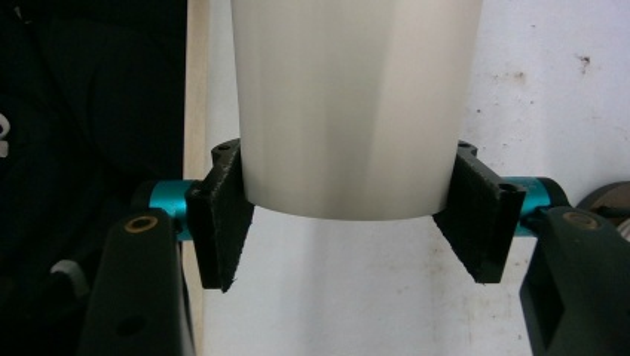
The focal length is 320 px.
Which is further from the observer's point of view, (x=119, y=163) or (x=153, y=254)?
(x=119, y=163)

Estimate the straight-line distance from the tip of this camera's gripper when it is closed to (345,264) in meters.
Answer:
0.102

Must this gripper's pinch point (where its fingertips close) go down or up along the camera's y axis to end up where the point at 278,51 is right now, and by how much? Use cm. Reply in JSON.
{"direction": "up", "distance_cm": 3.0}

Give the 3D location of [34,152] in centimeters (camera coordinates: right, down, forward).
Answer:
(-25.6, -2.3, 29.3)

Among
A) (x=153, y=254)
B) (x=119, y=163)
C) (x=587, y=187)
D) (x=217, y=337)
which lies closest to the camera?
(x=153, y=254)

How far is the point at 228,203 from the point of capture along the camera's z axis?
0.071 meters

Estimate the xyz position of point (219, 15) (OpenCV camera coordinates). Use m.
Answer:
(-0.063, -0.107, 0.211)

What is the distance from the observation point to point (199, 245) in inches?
2.58

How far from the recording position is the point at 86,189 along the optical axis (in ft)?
1.003

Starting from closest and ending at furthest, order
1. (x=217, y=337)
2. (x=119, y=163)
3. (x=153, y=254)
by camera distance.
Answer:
(x=153, y=254)
(x=217, y=337)
(x=119, y=163)

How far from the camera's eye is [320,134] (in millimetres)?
59

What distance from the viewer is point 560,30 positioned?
22.6 cm

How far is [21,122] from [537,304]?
39.5cm

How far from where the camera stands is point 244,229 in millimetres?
83

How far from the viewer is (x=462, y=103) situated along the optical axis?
0.069m

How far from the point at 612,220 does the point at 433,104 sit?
8.57 inches

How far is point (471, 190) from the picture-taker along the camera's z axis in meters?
0.070

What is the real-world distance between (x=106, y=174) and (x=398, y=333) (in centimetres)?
29.9

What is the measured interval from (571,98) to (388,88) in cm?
23.5

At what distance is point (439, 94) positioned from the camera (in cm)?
6.1

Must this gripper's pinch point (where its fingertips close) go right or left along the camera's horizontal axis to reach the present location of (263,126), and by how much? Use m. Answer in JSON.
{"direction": "left", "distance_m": 0.019}

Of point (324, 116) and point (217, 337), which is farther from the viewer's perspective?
point (217, 337)

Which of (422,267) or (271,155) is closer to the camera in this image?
(271,155)

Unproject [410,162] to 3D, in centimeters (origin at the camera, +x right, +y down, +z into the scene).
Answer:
(1.8, -0.3, 6.2)

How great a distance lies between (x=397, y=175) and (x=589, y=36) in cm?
26.2

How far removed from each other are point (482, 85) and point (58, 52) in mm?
380

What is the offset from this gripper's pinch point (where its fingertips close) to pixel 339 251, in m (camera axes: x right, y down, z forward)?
(0.007, 0.040, 0.090)
